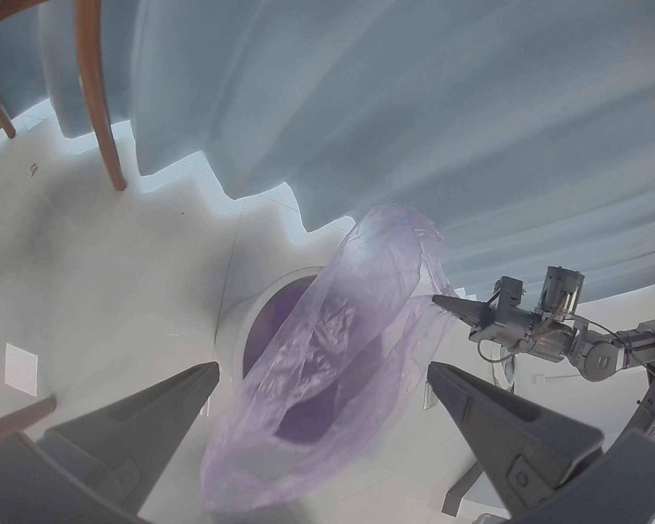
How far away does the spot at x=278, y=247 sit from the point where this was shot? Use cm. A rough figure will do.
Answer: 52
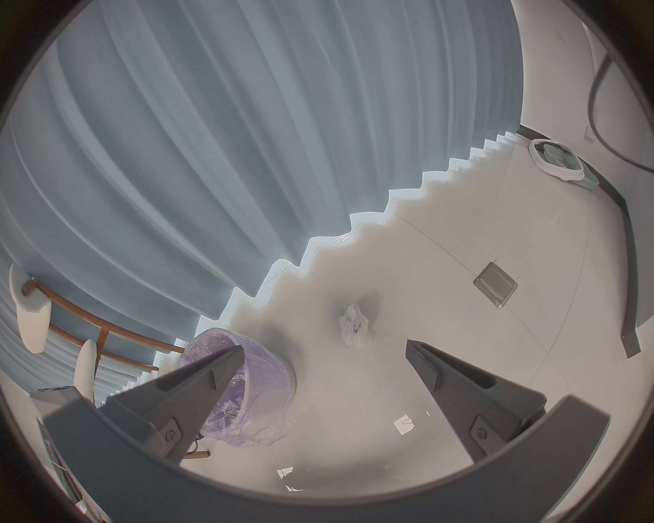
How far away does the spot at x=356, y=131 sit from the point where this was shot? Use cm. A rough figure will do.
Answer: 44
